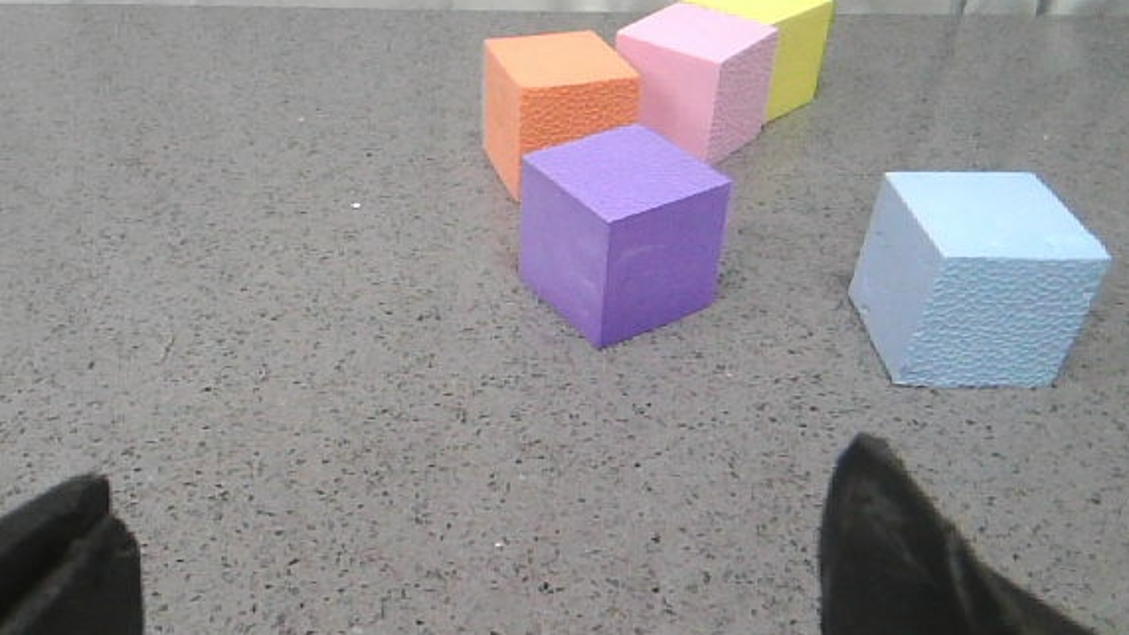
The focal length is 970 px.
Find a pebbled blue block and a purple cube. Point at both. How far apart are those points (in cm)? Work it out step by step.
Pebbled blue block: pixel (977, 273), depth ≈ 33.8 cm
Purple cube: pixel (621, 224), depth ≈ 35.2 cm
Difference in the image plane ≈ 12.3 cm
Depth difference = 35.2 - 33.8 = 1.4 cm
Total distance = √(difference in the image plane² + depth difference²) = √(12.3² + 1.4²) = 12.4 cm
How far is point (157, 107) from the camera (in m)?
0.558
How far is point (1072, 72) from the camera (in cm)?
61.9
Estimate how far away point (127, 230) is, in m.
0.452
